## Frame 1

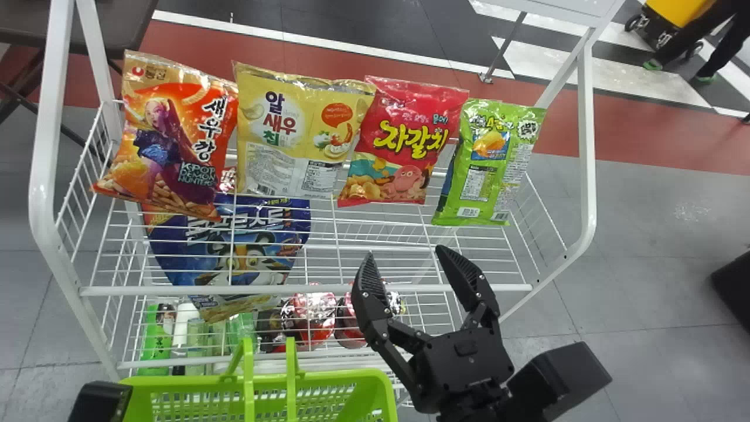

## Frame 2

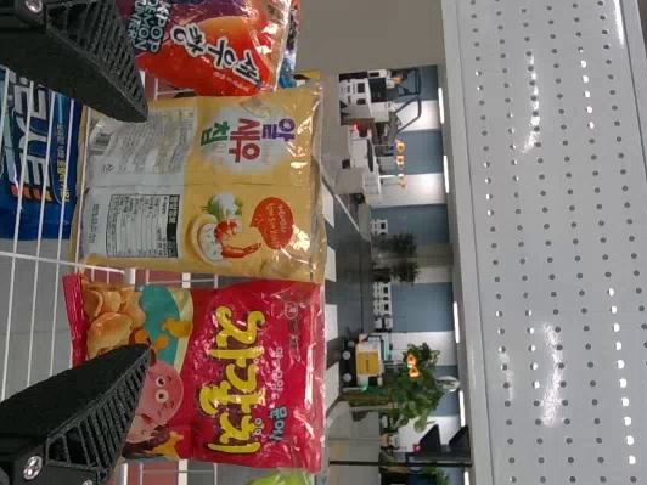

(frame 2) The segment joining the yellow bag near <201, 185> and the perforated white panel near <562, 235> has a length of 334 mm.
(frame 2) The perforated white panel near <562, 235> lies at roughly 441 mm from the camera.
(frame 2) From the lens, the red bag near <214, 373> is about 408 mm away.
